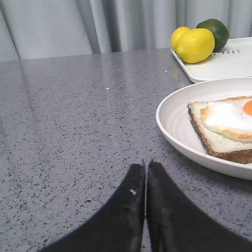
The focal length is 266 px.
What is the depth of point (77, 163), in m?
0.259
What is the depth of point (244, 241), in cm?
6.1
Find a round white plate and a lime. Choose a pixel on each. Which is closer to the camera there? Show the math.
Round white plate: pixel (178, 127), depth ≈ 29.2 cm
Lime: pixel (214, 30), depth ≈ 55.2 cm
Comparison: 29.2 < 55.2
Answer: round white plate
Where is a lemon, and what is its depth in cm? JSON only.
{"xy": [193, 45], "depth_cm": 49.4}
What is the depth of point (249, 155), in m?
0.225
